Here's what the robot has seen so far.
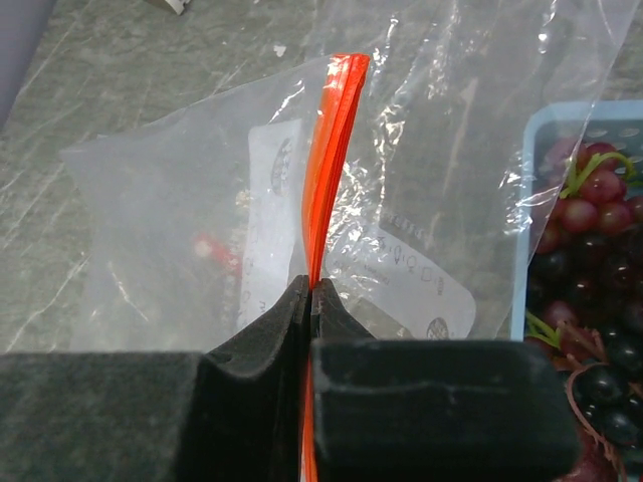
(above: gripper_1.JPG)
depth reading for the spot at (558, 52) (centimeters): 29.6
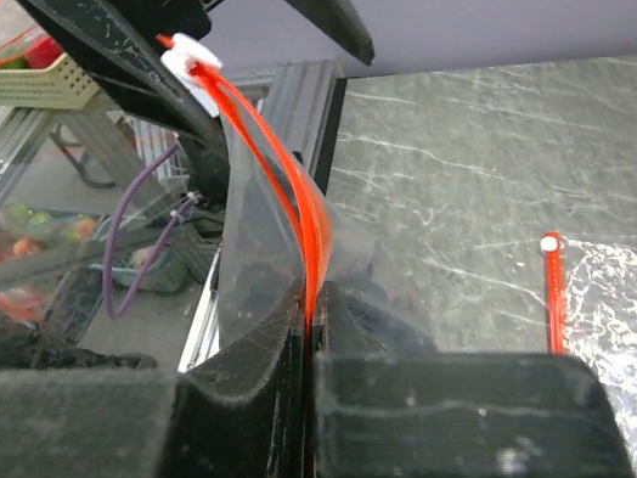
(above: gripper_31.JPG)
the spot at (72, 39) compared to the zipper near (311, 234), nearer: zipper near (311, 234)
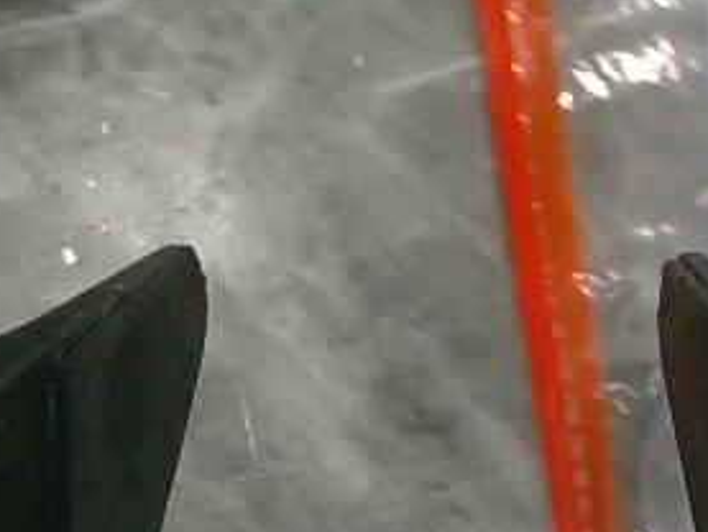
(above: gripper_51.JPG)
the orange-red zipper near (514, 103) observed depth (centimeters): 17.8
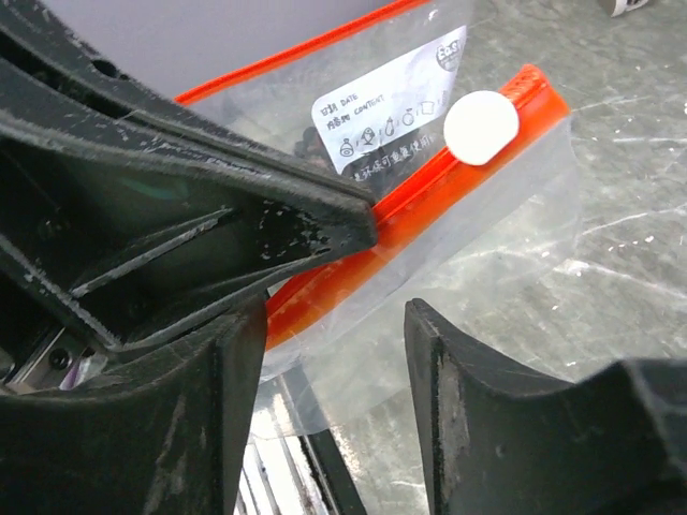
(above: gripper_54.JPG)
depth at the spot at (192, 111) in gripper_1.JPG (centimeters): 38.3
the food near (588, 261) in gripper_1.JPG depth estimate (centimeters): 21.2
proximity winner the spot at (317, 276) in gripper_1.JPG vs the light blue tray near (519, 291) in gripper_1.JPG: spot at (317, 276) in gripper_1.JPG
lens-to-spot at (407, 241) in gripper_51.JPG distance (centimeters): 18.8
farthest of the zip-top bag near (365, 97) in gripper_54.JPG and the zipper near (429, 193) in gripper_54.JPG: zip-top bag
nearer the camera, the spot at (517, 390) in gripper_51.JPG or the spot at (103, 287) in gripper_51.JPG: spot at (103, 287) in gripper_51.JPG
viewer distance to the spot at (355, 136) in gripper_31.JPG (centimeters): 61.4
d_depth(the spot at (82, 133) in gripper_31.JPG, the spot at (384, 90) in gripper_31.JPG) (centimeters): 25.1
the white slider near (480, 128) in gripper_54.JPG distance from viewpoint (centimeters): 9.2
